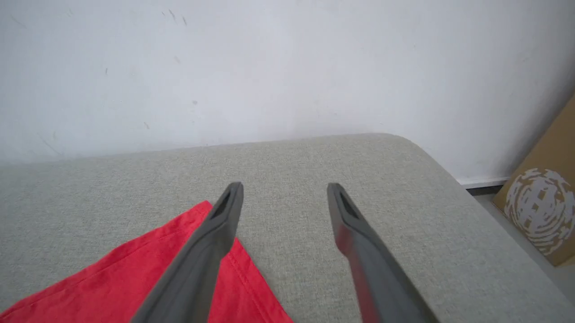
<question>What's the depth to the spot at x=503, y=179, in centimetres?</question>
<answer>70.3</answer>
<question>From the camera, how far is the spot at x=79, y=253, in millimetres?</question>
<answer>230</answer>
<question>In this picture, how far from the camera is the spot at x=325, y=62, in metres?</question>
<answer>0.452</answer>
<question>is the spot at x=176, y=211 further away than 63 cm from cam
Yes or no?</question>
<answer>no</answer>
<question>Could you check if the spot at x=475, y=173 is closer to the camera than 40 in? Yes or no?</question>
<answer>yes</answer>
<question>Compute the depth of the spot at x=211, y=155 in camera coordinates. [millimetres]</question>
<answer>387</answer>
